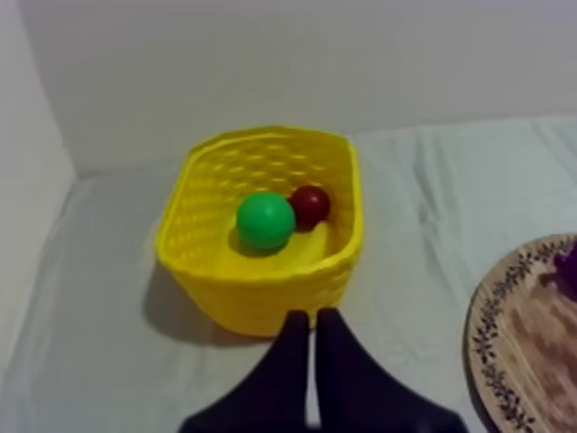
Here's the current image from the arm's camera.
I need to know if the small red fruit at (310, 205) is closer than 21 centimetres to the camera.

No.

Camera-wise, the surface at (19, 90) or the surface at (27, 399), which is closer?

The surface at (27, 399).

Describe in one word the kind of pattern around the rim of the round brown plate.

Floral

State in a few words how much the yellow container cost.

Can't tell from the photo

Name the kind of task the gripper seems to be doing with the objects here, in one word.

Sorting

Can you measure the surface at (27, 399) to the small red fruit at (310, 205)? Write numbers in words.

Forty-one centimetres.

